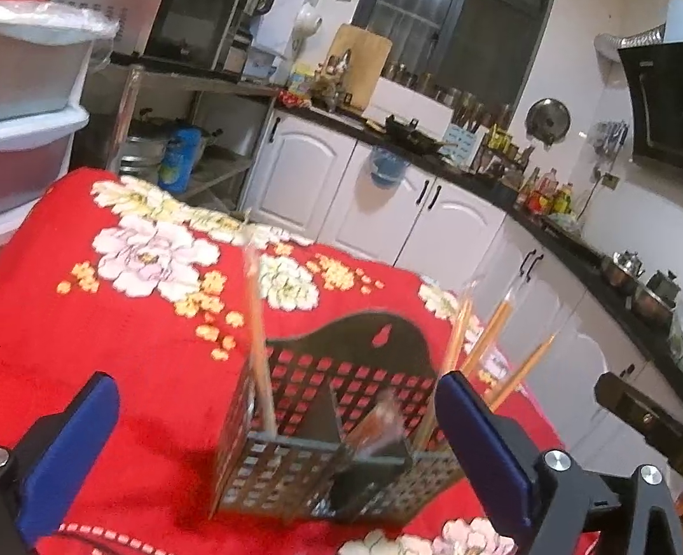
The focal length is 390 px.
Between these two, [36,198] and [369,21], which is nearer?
[36,198]

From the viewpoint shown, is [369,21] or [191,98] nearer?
[191,98]

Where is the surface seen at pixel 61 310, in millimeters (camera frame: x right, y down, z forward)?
(-276, 35, 318)

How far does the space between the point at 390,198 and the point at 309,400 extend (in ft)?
5.374

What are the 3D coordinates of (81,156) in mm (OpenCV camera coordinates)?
(-548, -266, 680)

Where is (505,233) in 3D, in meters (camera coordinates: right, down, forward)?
(0.807, -0.207, 1.798)

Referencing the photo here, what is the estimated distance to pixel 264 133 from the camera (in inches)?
67.61

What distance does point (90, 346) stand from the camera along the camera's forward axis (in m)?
0.304

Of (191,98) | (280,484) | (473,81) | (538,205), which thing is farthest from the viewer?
(473,81)

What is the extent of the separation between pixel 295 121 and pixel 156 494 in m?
1.725

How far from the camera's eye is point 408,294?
68.2cm

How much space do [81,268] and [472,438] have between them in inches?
17.38

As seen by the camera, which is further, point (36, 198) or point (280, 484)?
point (36, 198)

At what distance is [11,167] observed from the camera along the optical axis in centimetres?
42.6

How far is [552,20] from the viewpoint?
6.092 ft

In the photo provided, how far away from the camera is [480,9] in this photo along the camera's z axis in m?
1.969

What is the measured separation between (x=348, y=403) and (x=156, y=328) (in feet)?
0.697

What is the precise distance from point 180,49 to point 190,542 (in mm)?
920

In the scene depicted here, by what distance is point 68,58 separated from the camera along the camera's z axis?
0.438m

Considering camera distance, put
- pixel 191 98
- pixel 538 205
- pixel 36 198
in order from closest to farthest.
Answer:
pixel 36 198 < pixel 191 98 < pixel 538 205

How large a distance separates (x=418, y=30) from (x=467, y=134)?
73.6cm

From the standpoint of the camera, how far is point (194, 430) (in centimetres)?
29.1

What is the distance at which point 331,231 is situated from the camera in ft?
6.371
